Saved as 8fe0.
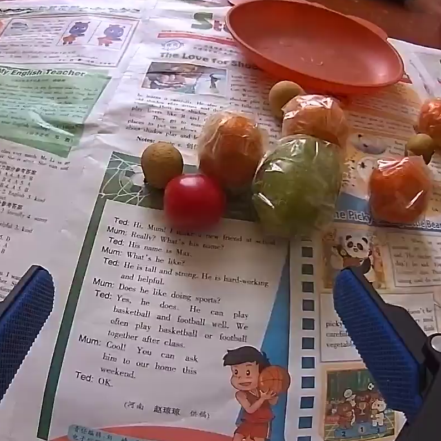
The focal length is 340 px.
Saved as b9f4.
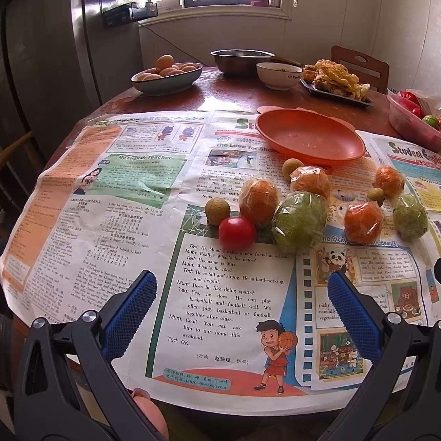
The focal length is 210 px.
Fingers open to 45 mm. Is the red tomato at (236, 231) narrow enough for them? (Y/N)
Y
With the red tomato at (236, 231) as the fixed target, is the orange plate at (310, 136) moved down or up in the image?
down
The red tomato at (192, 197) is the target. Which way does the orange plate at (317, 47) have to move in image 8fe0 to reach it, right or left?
left
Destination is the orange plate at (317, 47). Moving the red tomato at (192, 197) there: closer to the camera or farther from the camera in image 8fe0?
farther
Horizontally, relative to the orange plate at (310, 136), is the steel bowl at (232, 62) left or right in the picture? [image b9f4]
left
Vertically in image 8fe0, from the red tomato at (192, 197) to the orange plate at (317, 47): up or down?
up
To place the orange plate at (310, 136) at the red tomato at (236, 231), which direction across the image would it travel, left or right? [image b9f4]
left
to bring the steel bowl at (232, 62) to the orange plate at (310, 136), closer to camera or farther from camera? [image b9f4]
closer
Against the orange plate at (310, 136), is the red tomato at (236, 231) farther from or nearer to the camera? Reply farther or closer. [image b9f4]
closer
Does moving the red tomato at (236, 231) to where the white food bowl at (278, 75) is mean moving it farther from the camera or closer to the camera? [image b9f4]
farther
